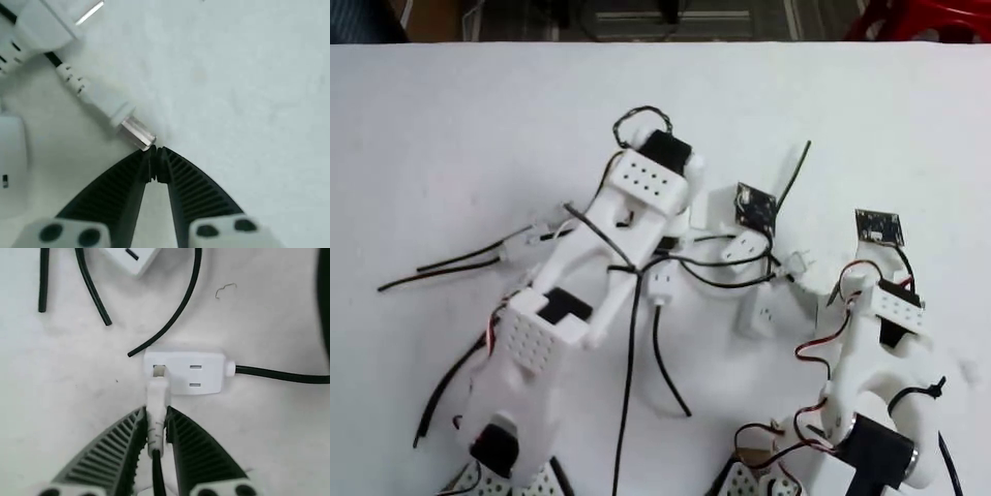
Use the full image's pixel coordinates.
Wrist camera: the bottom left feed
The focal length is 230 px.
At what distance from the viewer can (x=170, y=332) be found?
14.6 centimetres

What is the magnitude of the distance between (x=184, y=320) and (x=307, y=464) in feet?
0.520

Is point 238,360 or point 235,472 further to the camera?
point 238,360

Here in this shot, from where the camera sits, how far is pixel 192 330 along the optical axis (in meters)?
0.145

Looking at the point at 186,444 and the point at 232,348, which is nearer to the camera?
the point at 186,444

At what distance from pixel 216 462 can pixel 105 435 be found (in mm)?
48

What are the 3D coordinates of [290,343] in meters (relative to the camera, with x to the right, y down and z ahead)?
(0.079, -0.018, 0.148)

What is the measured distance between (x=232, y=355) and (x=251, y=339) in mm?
15

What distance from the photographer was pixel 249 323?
14.4 cm

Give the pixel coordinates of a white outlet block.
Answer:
(191, 372)

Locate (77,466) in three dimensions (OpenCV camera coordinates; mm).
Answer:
(-32, 34, 86)

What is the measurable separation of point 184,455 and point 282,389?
102 millimetres

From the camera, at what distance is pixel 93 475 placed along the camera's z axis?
82mm

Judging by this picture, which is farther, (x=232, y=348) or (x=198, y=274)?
(x=232, y=348)

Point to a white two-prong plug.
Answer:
[157,398]

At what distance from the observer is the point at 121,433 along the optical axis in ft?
0.337

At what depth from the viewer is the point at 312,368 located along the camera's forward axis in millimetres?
154

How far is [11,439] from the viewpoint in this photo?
179 mm

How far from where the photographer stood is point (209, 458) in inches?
3.56
